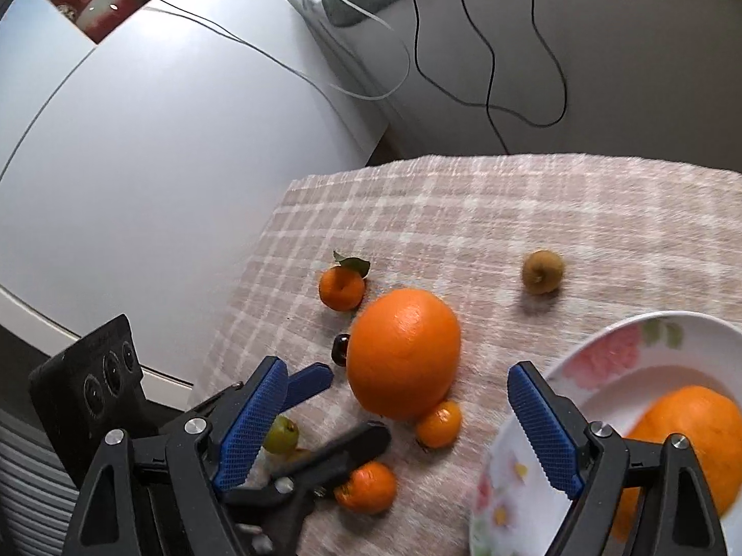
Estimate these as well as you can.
Query: With the gripper camera view in mind, would the large orange at (405, 341) be wider than 4 cm? (Y/N)
Result: Y.
Query: Judging by the photo, is the flowered plate at (643, 357) more to the left or more to the right than the large orange at (405, 341)?
Result: Right.
